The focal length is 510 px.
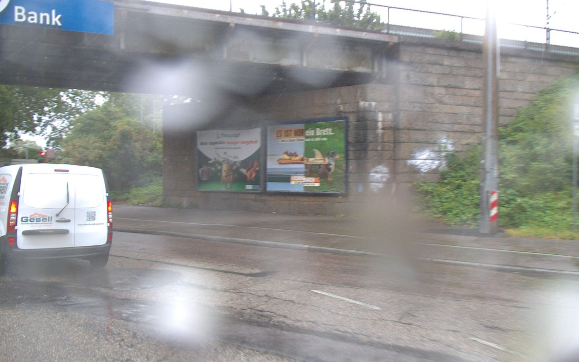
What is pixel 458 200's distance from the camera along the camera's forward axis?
17.3 m

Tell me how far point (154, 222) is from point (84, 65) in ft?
20.6

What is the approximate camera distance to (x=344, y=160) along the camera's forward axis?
1863 cm

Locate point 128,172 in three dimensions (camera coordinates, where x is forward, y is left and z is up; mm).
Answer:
(30377, 9588, 475)

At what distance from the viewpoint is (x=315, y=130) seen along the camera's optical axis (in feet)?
63.5

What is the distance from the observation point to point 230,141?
2169cm

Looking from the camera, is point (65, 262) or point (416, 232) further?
point (416, 232)

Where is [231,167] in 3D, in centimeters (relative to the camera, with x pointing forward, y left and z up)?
(2172, 249, 54)

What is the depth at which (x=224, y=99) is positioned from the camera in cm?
2383

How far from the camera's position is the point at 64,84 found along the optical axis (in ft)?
73.5

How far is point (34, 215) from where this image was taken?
7842 mm

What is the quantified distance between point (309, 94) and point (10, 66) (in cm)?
1065

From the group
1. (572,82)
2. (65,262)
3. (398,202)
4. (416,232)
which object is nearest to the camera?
(65,262)

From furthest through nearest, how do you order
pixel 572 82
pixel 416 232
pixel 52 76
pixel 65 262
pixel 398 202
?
pixel 52 76 → pixel 572 82 → pixel 398 202 → pixel 416 232 → pixel 65 262

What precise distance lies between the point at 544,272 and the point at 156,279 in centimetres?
713

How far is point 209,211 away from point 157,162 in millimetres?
10970

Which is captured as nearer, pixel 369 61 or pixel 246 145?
pixel 369 61

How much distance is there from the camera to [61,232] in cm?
782

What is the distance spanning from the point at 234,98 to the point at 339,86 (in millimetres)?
4512

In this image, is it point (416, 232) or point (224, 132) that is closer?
point (416, 232)

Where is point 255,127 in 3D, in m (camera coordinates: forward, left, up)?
(20.99, 1.42, 2.09)

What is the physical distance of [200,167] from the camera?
74.9 feet

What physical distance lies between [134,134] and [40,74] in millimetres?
8507
